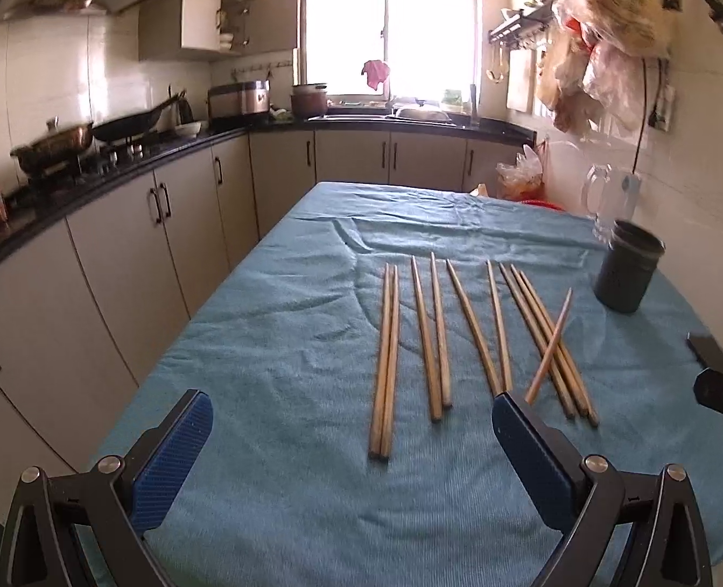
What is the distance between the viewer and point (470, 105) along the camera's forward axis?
5.640 feet

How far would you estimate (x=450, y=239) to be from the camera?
1.538 feet

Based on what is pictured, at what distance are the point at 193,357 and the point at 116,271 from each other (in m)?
0.79

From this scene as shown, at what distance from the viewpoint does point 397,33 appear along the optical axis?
160.3cm

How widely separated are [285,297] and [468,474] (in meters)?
0.23

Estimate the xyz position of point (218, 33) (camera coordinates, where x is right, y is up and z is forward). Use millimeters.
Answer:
(-794, 1473, 1306)

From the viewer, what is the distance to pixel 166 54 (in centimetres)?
113.1

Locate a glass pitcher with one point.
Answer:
[609, 197]

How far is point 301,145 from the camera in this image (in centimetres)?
150.5

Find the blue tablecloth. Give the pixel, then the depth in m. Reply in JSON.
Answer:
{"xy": [302, 347], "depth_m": 0.271}

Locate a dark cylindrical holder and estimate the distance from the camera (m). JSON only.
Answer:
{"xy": [628, 275], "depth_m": 0.304}

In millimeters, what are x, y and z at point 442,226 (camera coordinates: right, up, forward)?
(126, 105, 502)

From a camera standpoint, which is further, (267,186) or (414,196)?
(267,186)

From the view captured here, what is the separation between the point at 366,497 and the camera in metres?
0.17

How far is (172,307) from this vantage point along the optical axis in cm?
109.2

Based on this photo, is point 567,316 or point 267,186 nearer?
point 567,316

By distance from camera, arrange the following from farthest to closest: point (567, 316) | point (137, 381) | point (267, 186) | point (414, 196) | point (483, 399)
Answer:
point (267, 186), point (137, 381), point (414, 196), point (567, 316), point (483, 399)

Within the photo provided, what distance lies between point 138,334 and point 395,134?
1.36 m

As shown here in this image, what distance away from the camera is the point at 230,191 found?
1.43 metres

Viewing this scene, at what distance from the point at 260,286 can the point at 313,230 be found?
6.22 inches
